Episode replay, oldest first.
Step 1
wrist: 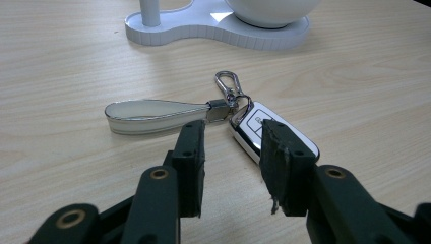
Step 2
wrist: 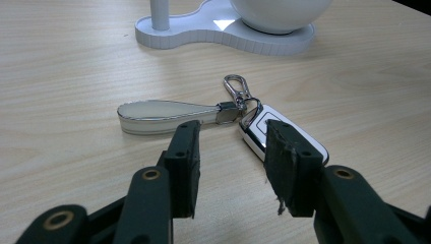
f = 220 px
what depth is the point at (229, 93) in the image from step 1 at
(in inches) Its depth is about 7.6 in.
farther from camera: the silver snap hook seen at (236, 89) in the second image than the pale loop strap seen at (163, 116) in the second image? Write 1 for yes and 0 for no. 1
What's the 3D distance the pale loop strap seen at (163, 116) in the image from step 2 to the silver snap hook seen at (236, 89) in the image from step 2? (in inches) Just about 3.4 in.
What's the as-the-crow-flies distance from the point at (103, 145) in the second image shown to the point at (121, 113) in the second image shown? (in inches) That's roughly 1.0 in.
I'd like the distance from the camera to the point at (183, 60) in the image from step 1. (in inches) 9.0 in from the camera.
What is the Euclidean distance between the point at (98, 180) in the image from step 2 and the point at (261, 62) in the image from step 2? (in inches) Estimated: 8.0 in.
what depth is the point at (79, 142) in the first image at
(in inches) 5.9 in or so.
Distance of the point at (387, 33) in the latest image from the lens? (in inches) Close to 14.6 in.
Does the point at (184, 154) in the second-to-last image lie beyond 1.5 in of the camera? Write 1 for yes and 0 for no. 1
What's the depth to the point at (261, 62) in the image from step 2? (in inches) 10.0 in.
